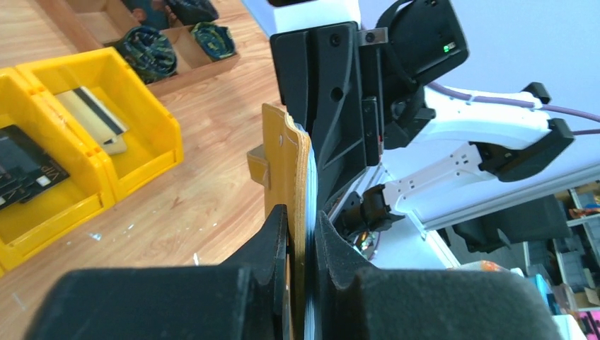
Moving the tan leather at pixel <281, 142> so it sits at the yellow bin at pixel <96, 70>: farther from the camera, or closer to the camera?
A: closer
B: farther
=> B
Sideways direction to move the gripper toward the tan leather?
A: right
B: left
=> B
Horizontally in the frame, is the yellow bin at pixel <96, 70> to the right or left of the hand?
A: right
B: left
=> B
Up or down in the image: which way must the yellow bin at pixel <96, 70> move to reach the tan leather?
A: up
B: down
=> B
